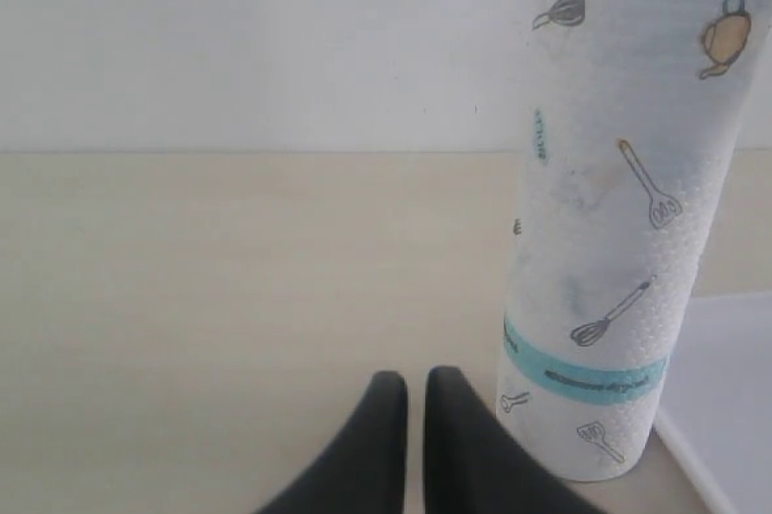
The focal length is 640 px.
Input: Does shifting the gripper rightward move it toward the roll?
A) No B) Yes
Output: B)
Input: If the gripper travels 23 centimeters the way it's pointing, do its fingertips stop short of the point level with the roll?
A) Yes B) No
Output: B)
